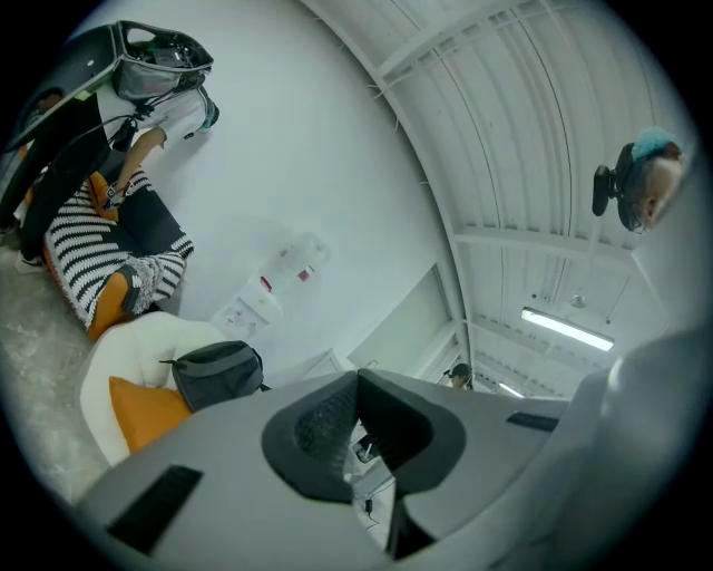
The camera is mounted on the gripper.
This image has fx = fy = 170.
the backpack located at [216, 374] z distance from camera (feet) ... 2
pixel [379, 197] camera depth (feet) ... 5
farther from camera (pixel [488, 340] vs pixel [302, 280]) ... pixel [488, 340]
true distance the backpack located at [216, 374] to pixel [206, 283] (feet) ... 2
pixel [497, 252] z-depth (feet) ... 6
